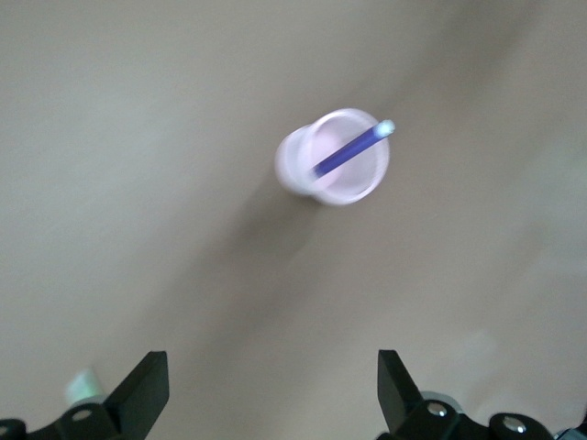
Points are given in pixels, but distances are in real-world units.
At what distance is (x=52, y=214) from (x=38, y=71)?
140mm

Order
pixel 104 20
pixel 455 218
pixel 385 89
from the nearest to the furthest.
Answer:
1. pixel 104 20
2. pixel 385 89
3. pixel 455 218

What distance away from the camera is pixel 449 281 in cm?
53.7

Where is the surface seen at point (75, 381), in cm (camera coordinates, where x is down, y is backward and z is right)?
(17.4, -38.9, -24.4)

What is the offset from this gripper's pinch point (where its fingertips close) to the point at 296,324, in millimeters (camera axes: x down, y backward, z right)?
(69, -301, 11)

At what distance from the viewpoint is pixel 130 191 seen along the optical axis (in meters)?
0.383

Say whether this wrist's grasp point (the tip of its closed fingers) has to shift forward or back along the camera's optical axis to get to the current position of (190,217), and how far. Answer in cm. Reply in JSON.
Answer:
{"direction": "forward", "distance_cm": 24.2}

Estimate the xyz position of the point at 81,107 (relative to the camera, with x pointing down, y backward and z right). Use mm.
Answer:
(-118, -358, -219)

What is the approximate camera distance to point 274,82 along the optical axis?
417 millimetres

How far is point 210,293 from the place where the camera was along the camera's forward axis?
425 millimetres

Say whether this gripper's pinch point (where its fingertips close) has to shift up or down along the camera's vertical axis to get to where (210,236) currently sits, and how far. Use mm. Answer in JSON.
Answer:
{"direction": "up", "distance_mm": 47}

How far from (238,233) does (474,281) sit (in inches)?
14.90

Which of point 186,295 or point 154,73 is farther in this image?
point 186,295

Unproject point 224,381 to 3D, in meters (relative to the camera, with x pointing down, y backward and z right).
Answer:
(0.198, -0.444, -0.091)

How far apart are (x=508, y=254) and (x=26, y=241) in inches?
25.68

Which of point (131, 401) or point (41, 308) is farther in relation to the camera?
point (41, 308)

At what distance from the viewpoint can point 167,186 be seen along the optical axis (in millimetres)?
394

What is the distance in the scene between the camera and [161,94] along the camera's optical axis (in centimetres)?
38.1

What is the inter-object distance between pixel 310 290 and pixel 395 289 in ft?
0.430

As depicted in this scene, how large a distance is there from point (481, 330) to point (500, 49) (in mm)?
430

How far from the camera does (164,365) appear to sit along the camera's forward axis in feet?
0.488

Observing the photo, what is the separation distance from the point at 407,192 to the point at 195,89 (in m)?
0.304

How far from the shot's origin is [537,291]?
60.0 centimetres

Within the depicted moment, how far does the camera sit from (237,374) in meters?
0.448

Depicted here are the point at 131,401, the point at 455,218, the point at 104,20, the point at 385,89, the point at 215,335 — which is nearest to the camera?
the point at 131,401

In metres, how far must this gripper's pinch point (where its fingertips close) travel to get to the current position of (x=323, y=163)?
0.253
